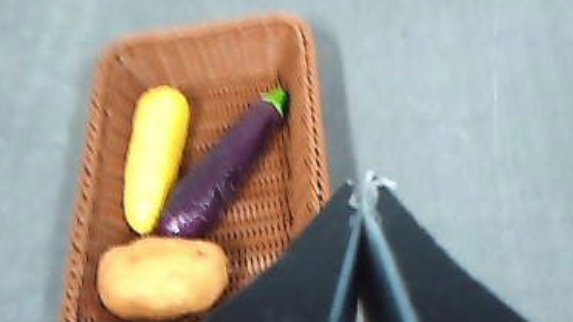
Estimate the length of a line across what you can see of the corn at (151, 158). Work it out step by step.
Actual span: about 4.4 cm
Edge pixels: (125, 154), (180, 164)
Span in pixels = sqrt((180 - 125)^2 + (164 - 154)^2) = 56 px
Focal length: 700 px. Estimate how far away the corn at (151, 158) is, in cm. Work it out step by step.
Depth = focal length * actual span / span in pixels = 700 * 4.4 / 56 = 55.0 cm
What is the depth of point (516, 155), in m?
0.608
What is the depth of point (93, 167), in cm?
54.0
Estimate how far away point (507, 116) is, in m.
0.633
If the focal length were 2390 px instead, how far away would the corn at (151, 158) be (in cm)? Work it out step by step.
Depth = focal length * actual span / span in pixels = 2390 * 4.4 / 56 = 187.8 cm
